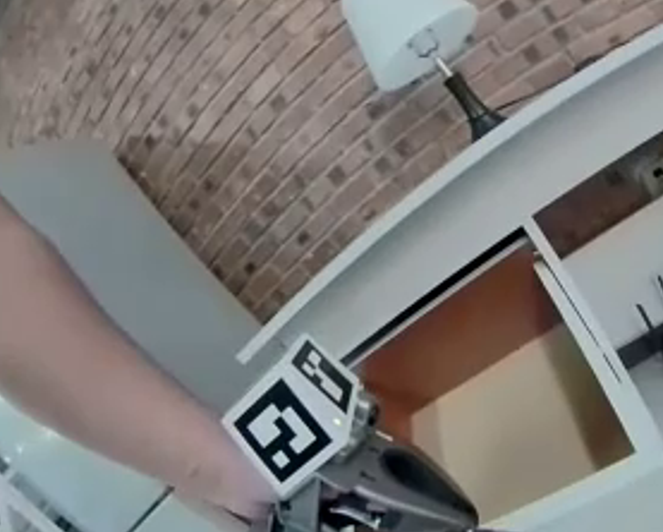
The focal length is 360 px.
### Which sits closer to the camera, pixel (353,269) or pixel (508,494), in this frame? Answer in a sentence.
Pixel (508,494) sits closer.

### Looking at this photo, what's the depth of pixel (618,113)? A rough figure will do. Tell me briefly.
Close to 0.28 meters.

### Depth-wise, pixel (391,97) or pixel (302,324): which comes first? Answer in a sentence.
It's pixel (302,324).

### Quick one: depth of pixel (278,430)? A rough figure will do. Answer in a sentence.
It's about 0.22 meters away.

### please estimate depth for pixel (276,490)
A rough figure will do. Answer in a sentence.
It's about 0.21 meters away.

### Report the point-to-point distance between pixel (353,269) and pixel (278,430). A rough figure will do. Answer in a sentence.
The distance is about 0.21 meters.

